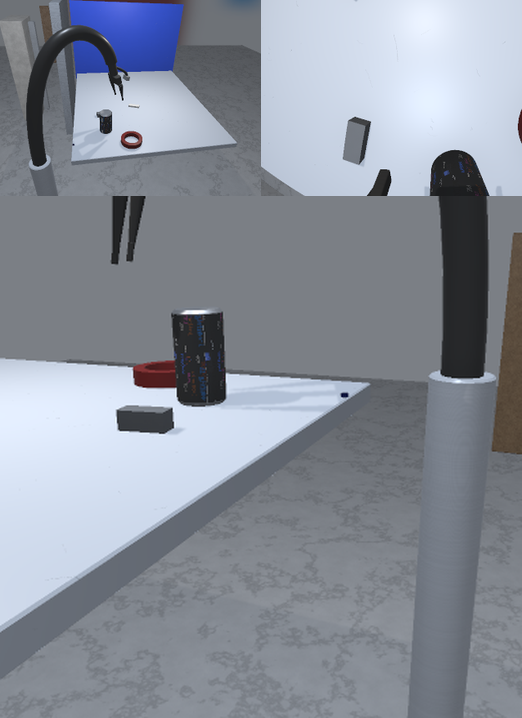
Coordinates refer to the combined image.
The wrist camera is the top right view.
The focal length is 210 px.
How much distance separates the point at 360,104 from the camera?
0.285 metres

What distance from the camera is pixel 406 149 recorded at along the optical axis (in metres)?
0.279

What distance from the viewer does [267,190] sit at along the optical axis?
1429 mm

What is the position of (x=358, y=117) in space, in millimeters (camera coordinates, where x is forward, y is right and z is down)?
(288, -46, 26)

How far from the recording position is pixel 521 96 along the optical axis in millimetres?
235

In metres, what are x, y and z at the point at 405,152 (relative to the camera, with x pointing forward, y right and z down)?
(0.280, 0.019, 0.076)

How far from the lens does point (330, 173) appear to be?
0.312 m

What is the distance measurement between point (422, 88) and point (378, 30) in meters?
0.099

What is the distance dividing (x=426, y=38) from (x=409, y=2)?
2.17 inches

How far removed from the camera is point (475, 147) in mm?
258

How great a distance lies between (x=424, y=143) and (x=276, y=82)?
0.858 feet

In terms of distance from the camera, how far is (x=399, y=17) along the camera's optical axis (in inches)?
10.21

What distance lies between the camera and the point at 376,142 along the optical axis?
0.287 metres
